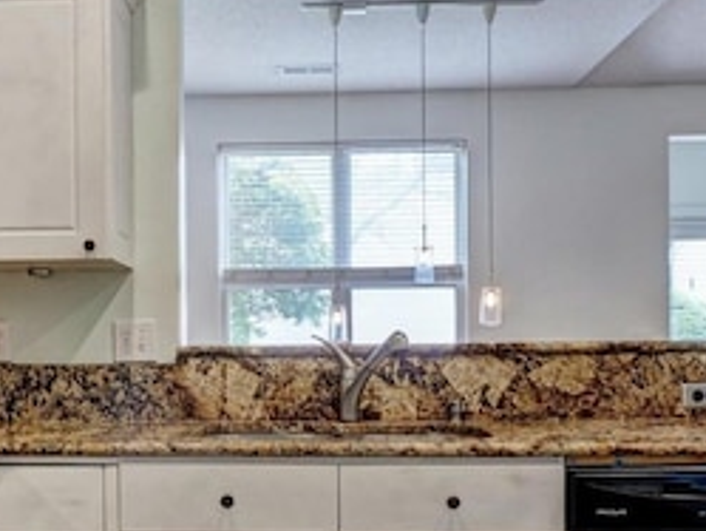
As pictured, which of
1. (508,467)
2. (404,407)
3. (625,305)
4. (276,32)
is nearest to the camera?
(508,467)

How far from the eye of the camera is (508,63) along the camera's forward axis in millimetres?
5532

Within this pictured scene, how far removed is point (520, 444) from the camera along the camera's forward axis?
2082 mm

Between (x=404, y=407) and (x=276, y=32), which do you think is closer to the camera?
(x=404, y=407)

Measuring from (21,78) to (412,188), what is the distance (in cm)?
393

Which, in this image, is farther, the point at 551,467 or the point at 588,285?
the point at 588,285

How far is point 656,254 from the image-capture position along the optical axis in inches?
237

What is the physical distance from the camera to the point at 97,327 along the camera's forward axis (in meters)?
2.64

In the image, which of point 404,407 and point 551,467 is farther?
point 404,407

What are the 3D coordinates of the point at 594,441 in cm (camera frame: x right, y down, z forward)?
(51, 38, 212)

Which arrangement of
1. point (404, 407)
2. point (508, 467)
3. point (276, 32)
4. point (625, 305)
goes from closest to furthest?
point (508, 467) < point (404, 407) < point (276, 32) < point (625, 305)

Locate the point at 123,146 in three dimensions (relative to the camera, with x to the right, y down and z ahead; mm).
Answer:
(-617, -316, 2593)

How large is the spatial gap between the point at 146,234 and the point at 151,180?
0.15 m

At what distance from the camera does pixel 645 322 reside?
236 inches

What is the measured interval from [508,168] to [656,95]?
38.2 inches

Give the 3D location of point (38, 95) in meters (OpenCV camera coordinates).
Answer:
(-0.79, -0.42, 2.41)

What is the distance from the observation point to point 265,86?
5863 millimetres

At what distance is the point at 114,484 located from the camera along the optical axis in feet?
6.67

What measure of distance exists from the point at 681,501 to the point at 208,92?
447cm

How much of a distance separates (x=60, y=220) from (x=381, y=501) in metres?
1.05

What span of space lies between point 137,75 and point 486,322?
310 centimetres

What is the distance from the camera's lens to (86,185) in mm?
2390

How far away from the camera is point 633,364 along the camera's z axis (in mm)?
2662
